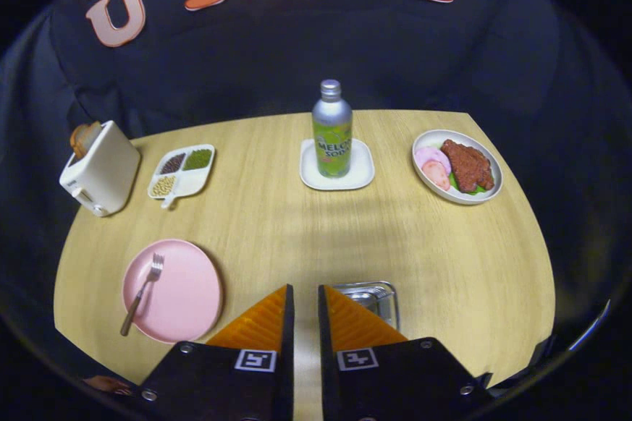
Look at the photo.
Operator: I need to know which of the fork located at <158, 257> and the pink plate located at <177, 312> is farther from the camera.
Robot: The fork
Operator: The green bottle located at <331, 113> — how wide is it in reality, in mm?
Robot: About 58mm
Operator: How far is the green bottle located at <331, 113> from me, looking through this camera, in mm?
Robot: About 319mm
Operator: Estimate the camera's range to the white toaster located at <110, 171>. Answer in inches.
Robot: About 16.1in
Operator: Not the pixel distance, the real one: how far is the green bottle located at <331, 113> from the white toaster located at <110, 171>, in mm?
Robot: About 498mm
